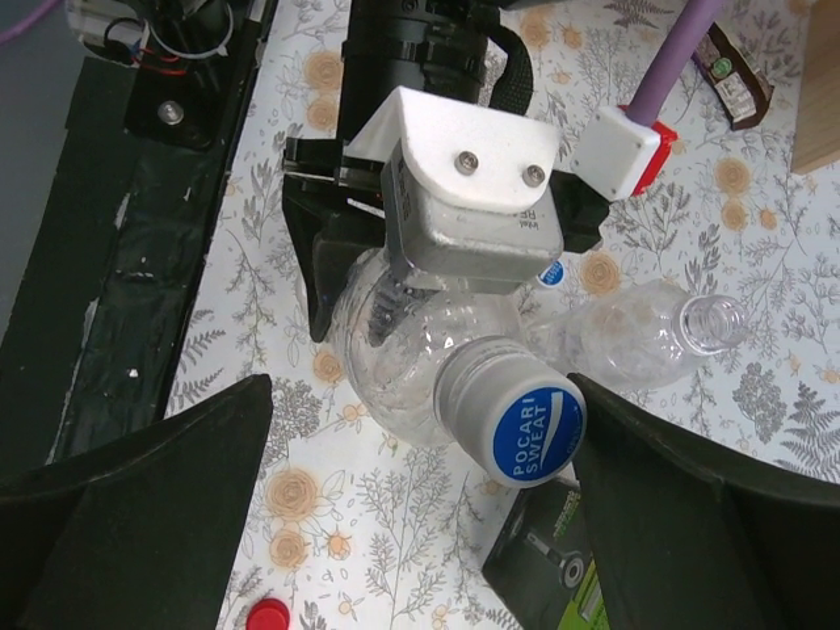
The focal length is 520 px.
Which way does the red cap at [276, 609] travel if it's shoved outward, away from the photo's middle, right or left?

left

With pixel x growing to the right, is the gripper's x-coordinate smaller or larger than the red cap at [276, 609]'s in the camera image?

larger

